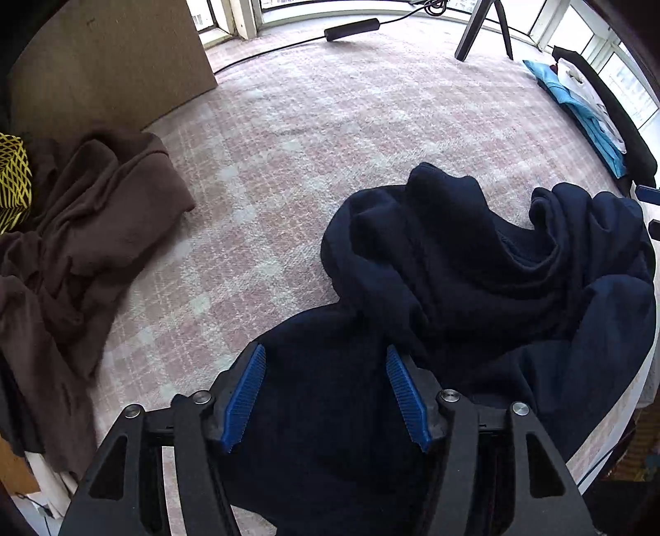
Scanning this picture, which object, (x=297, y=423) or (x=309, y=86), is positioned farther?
(x=309, y=86)

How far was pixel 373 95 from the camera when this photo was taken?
0.530 feet

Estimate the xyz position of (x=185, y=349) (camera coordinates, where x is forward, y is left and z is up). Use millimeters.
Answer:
(118, 78, -39)

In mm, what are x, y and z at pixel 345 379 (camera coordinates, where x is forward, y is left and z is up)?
(116, -8, -49)

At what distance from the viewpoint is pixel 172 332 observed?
0.120 meters

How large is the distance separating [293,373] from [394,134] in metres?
0.162

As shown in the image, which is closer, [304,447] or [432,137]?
[304,447]

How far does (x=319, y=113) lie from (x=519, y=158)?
16.9 cm

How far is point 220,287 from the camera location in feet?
0.411

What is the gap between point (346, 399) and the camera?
11.3 cm

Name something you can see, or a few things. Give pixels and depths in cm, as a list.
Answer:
- plaid-covered tabletop (330,136): 15.0 cm

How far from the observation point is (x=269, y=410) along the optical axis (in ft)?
0.362

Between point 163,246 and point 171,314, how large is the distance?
0.141 feet

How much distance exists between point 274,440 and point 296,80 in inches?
10.11

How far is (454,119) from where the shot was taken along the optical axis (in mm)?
157

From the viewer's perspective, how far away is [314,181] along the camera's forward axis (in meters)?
0.141

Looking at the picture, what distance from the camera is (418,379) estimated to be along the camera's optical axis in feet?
0.263

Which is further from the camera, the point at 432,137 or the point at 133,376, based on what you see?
the point at 432,137
